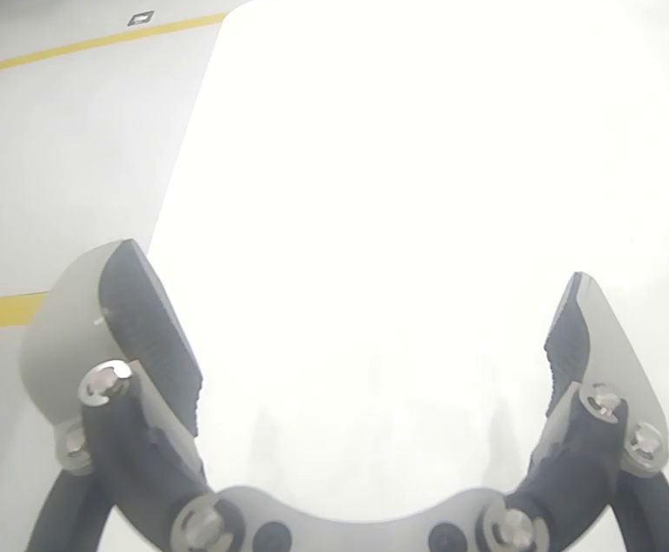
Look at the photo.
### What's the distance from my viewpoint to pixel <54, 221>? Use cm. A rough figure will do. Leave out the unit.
145

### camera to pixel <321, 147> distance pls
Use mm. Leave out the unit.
317

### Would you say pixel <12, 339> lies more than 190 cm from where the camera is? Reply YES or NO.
NO

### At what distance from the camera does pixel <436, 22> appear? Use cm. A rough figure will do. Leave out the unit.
38

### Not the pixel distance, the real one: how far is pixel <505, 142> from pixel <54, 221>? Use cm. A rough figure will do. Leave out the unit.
160

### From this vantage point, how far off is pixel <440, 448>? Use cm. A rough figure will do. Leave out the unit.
19

